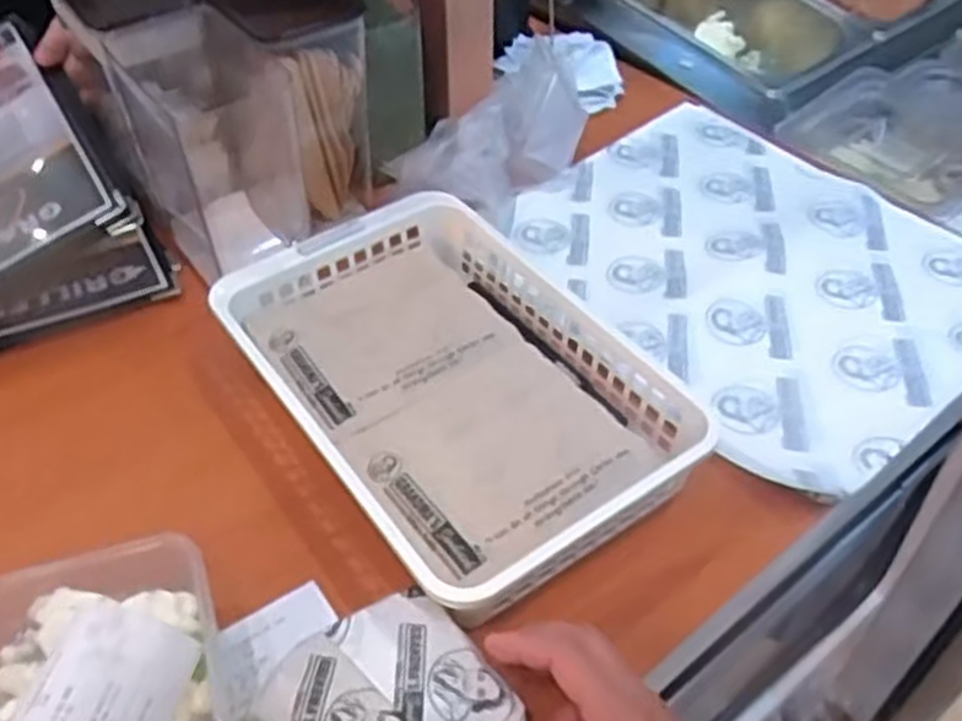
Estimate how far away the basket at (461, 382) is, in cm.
56.7
